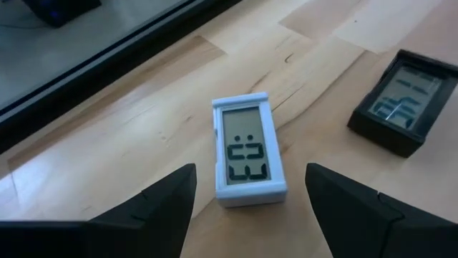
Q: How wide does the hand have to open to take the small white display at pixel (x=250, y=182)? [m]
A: 0.03 m
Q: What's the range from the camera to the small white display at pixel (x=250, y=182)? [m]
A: 0.12 m
